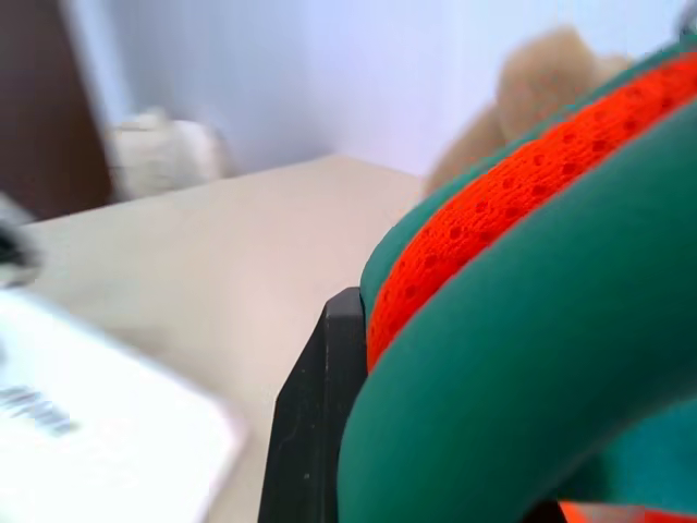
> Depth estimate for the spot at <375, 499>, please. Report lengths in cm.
5.4 cm
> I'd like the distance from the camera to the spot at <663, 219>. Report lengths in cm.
4.3 cm
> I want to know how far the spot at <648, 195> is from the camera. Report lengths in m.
0.045 m
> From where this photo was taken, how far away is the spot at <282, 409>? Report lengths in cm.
6.6 cm
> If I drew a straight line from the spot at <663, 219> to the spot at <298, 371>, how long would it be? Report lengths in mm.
53 mm
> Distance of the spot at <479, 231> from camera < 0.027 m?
no
